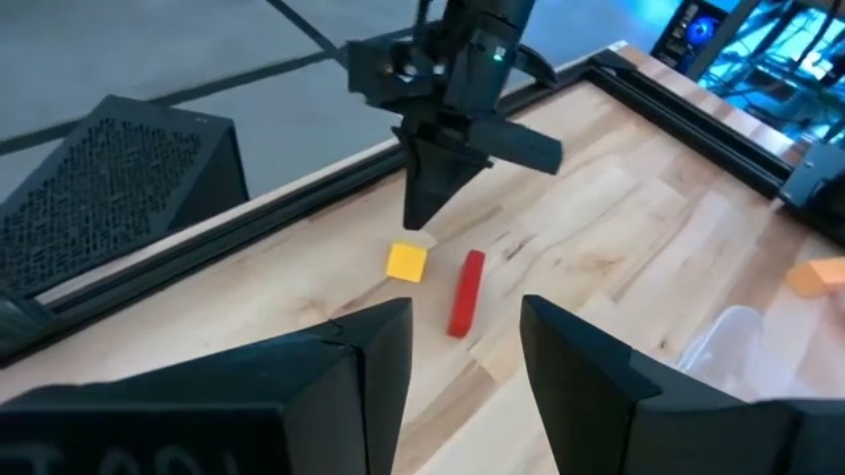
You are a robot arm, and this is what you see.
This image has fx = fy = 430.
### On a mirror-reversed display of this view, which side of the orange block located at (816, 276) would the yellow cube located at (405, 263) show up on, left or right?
right

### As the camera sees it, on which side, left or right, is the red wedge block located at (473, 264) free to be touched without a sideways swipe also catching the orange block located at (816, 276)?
left

